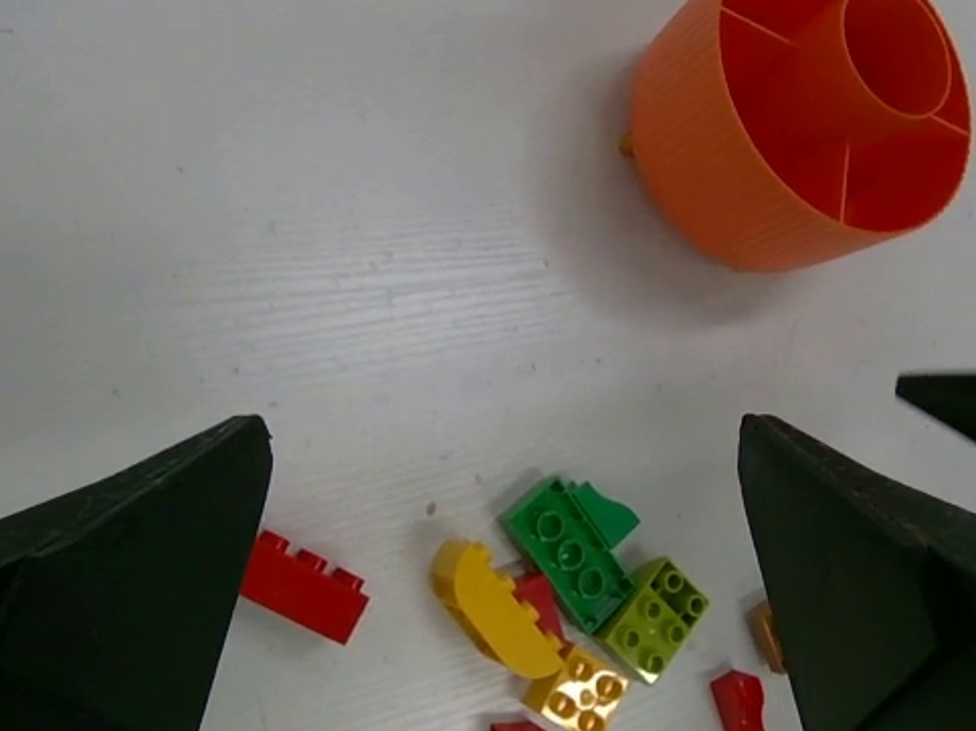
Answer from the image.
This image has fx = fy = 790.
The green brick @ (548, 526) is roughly 3 centimeters across.
